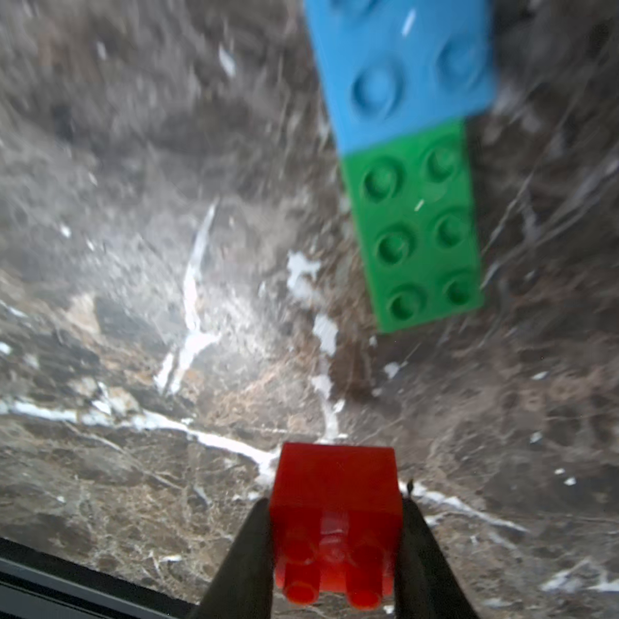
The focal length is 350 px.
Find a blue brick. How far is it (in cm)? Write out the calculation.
Location: (403, 54)
Edge pixels: (321, 78), (489, 40)
Apparent span = sqrt((489 - 321)^2 + (78 - 40)^2) = 172 px
True span ≈ 3.2 cm
Depth = focal length * true span / apparent span = 350 * 3.2 / 172 = 6.5 cm
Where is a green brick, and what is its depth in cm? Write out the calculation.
Location: (406, 179)
Edge pixels: (359, 240), (473, 214)
Apparent span = sqrt((473 - 359)^2 + (240 - 214)^2) = 117 px
True span ≈ 3.1 cm
Depth = focal length * true span / apparent span = 350 * 3.1 / 117 = 9.3 cm
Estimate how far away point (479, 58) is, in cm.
6.6
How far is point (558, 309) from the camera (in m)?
0.12
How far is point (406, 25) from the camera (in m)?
0.06
